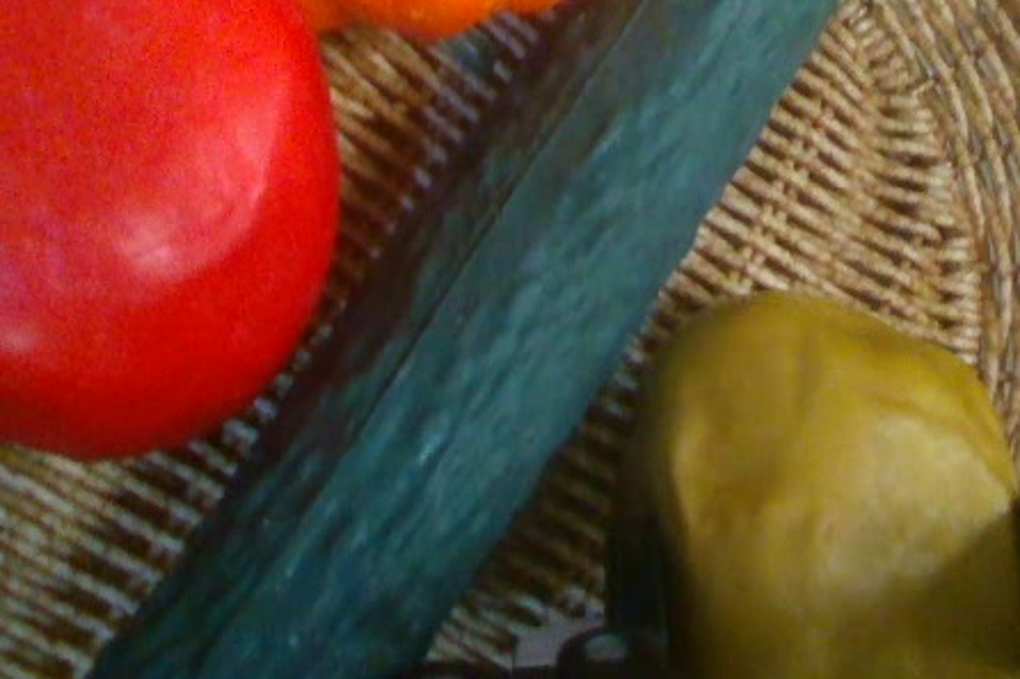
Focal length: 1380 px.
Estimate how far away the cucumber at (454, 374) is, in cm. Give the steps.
Physical size: about 3.5 cm
Opposite edges: (353, 303), (556, 447)
Apparent size = sqrt((556 - 353)^2 + (447 - 303)^2) = 249 px
Depth = focal length * physical size / apparent size = 1380 * 3.5 / 249 = 19.4 cm
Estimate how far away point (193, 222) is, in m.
0.167
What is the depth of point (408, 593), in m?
0.178
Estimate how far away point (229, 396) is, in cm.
18.5
